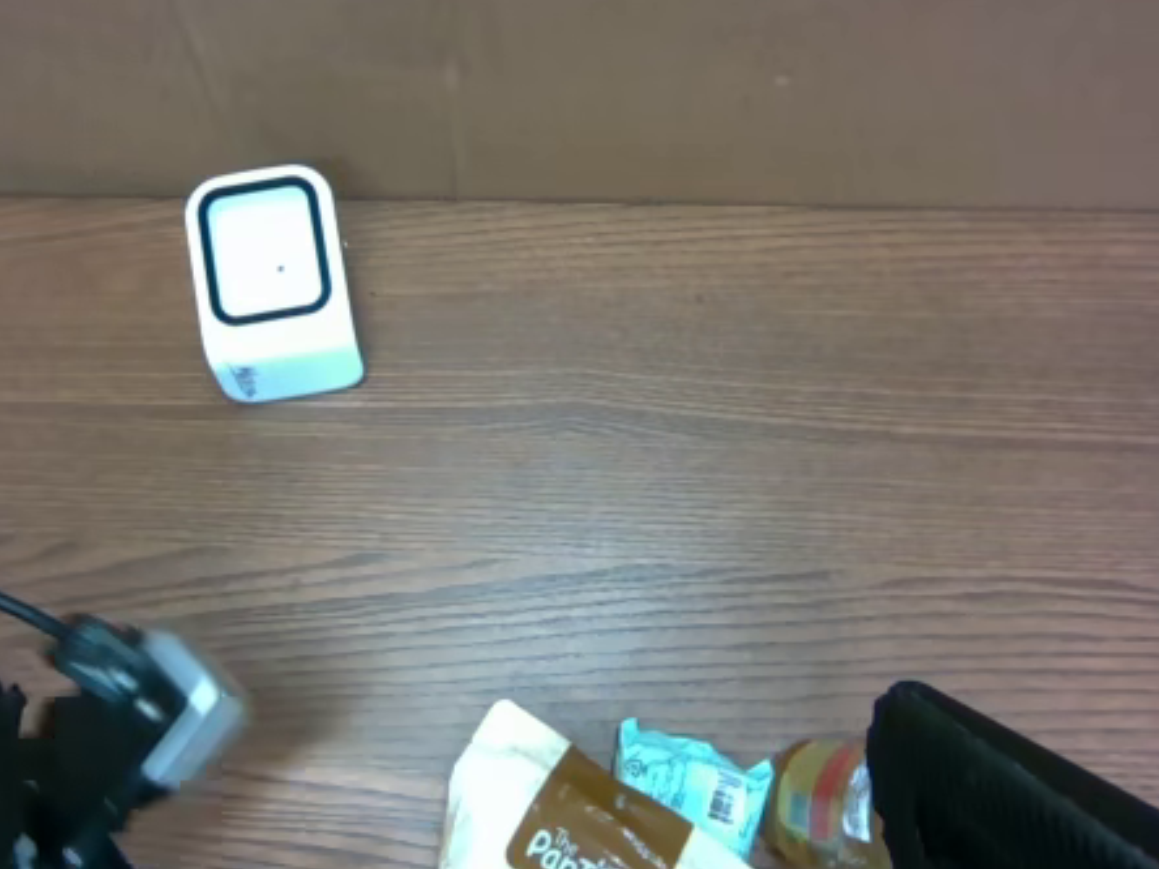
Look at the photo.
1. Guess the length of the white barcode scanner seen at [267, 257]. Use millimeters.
139 millimeters
